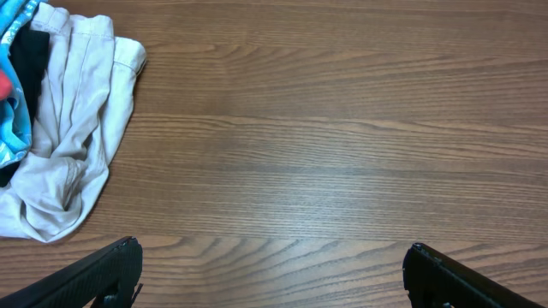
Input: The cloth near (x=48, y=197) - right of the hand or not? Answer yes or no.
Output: No
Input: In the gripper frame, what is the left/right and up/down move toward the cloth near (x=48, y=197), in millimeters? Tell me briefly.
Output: It's 223 mm to the left and 85 mm down.
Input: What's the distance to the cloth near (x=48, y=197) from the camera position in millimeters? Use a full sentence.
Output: Looking through the camera, the cloth near (x=48, y=197) is about 271 mm away.
